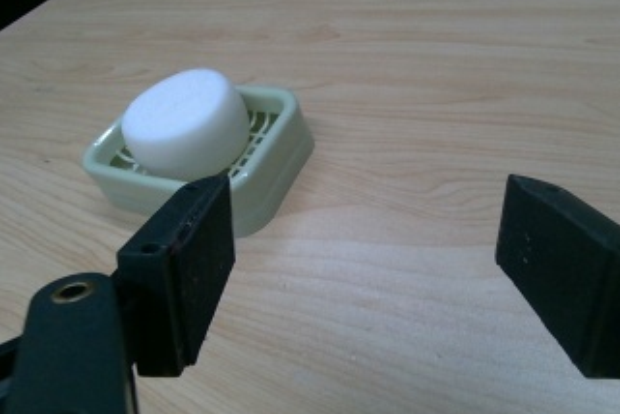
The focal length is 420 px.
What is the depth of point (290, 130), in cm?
22.9
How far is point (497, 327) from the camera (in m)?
0.16
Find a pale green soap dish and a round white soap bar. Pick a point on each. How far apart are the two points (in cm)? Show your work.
Pale green soap dish: pixel (265, 169), depth ~ 21.3 cm
Round white soap bar: pixel (186, 120), depth ~ 21.2 cm
Gap in the image plane ~ 4.7 cm
Depth gap = 21.3 - 21.2 = 0.1 cm
Distance = sqrt(gap in the image plane**2 + depth gap**2) = sqrt(4.7**2 + 0.1**2) = 4.7 cm
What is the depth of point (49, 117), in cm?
36.2
